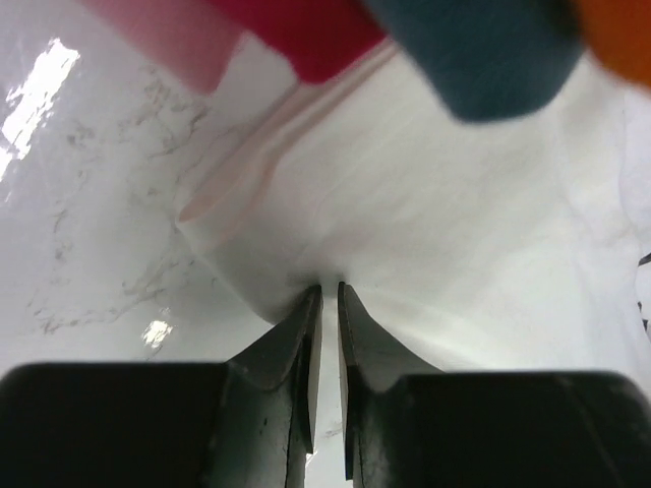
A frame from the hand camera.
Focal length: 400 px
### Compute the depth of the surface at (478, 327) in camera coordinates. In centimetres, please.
About 19.8 cm

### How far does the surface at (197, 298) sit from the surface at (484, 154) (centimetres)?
About 11.9 cm

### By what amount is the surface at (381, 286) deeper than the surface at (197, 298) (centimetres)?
About 2.7 cm

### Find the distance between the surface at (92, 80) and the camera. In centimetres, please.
About 9.9 cm

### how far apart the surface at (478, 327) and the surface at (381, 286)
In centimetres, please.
About 6.9 cm

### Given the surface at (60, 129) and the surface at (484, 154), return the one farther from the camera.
The surface at (484, 154)

